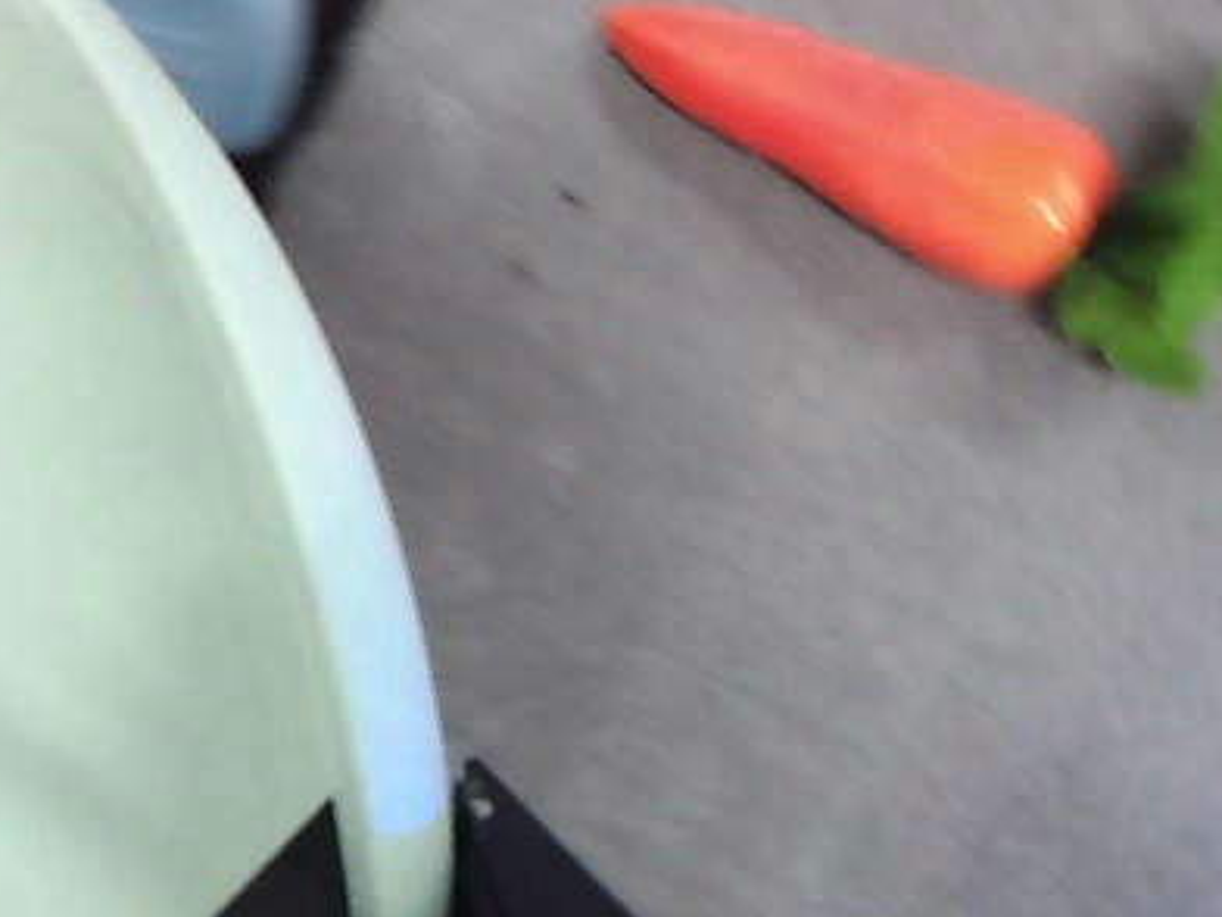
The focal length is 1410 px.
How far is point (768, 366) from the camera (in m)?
0.368
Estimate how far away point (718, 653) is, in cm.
36.0
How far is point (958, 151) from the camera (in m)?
0.327
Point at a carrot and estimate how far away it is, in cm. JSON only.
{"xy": [977, 179], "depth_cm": 32.4}
